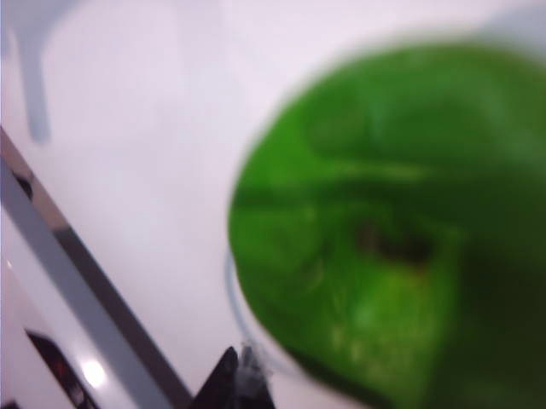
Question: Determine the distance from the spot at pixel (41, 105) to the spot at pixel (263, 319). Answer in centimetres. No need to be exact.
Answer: 16cm

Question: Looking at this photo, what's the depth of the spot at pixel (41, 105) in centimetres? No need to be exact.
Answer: 21cm

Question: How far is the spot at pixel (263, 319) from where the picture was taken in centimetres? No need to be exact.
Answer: 16cm

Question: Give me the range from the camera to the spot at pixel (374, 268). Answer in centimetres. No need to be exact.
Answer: 14cm

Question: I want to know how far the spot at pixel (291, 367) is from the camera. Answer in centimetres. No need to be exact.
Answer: 16cm

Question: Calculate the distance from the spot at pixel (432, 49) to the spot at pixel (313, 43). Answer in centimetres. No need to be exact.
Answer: 4cm

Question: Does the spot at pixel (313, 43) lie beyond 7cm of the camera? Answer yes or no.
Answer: yes

